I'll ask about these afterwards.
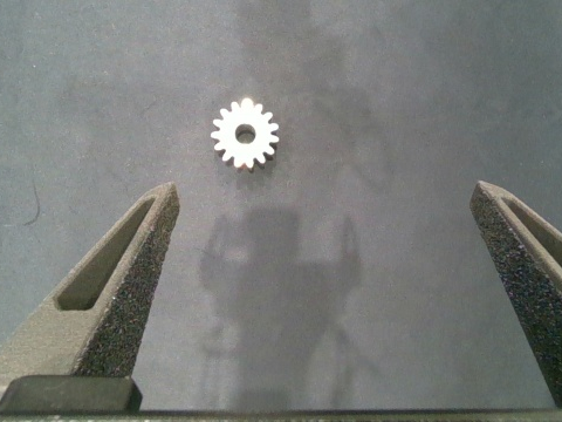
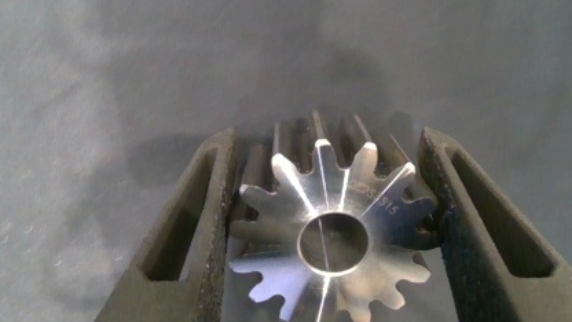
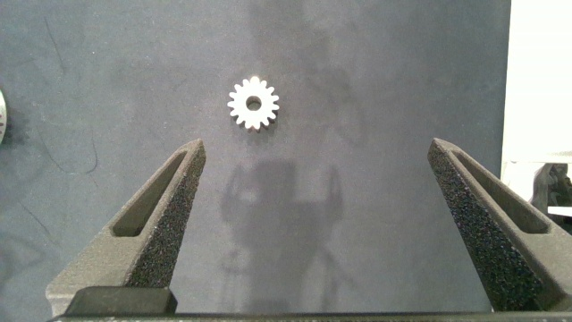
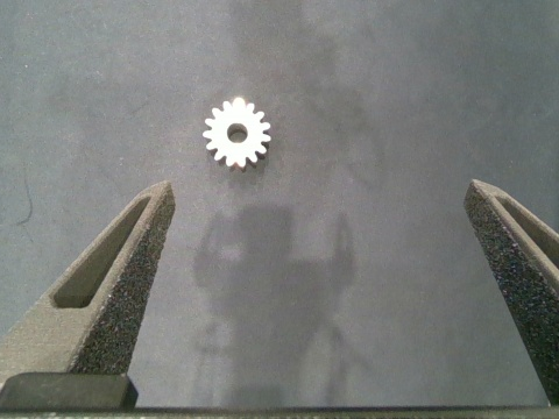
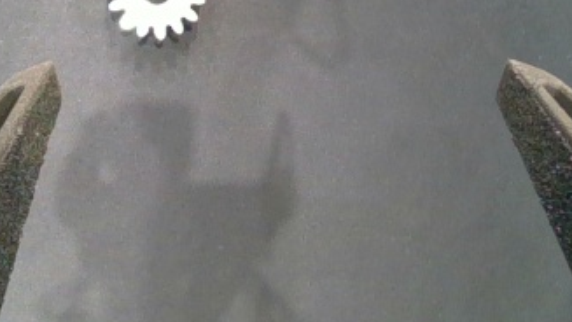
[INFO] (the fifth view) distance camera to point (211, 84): 0.314 meters
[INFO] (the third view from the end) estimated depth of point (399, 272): 0.334 meters
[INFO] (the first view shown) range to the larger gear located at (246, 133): 0.304 meters
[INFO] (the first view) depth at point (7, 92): 0.298 meters
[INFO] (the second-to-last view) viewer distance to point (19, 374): 0.064 meters
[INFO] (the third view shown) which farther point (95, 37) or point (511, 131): Point (511, 131)
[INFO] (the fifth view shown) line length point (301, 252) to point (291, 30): 0.129 meters
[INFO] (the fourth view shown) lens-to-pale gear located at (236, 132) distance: 0.303 meters
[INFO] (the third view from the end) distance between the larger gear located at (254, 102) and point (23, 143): 0.236 meters
